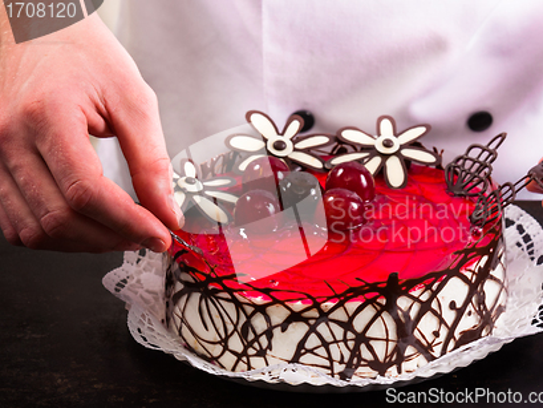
The span of the red cherry at (x=352, y=180) along its longest direction is 24 millimetres.
